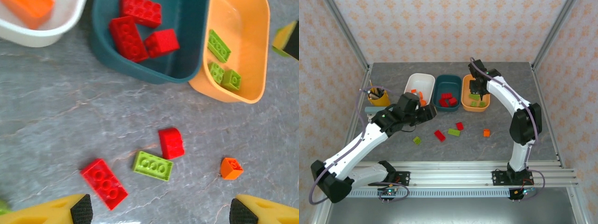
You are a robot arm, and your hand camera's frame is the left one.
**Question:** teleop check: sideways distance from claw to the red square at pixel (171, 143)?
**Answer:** 1.7 cm to the right

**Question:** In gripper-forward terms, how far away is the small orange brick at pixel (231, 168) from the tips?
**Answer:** approximately 25.4 cm

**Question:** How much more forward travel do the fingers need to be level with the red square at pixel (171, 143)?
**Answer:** approximately 22.0 cm

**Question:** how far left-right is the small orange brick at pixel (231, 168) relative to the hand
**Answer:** 13.4 cm to the right

